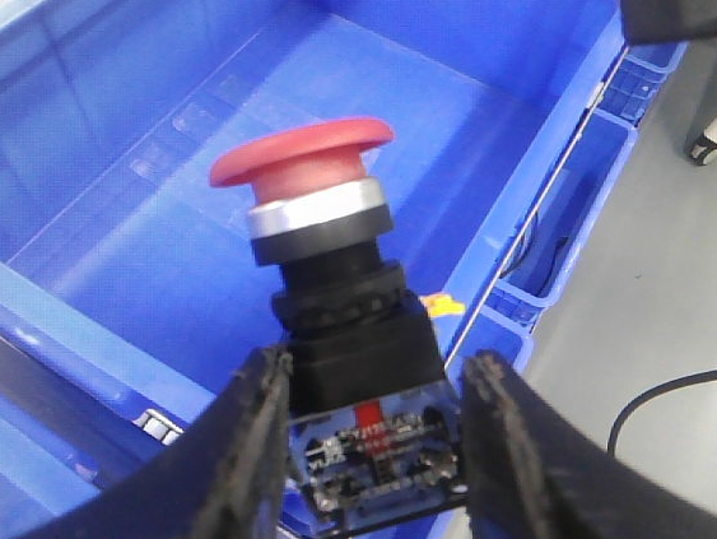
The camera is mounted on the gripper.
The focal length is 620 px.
From where the picture was taken, pixel (288, 442) is about 11.5cm away.
Pixel (129, 382) is at a depth of 26.4cm.
Along the camera's viewing axis, pixel (344, 252) is 11.4cm out.
Measured from the camera, pixel (186, 435) is 8.5cm away.
The camera sees pixel (513, 71) at a depth of 56.4cm.
Pixel (372, 376) lies at roughly 11.4cm from the camera.
Pixel (283, 356) is at a depth of 11.1cm.
